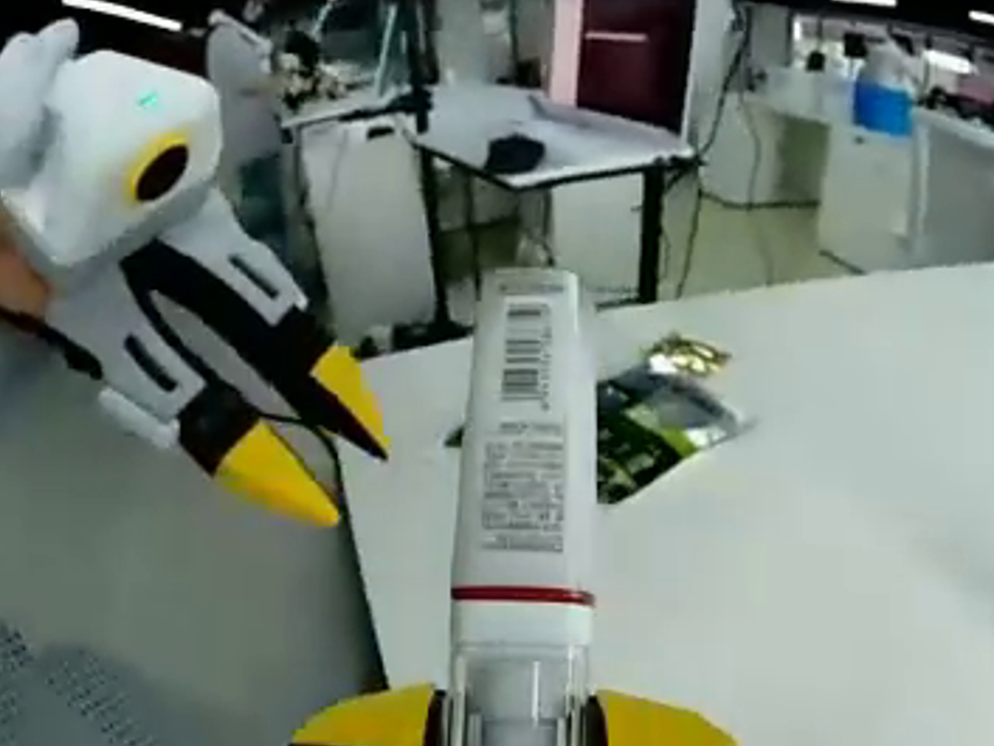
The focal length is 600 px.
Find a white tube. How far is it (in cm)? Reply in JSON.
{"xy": [519, 679], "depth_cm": 10.3}
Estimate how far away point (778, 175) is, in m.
3.35
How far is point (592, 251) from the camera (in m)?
2.09
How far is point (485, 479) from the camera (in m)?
0.12
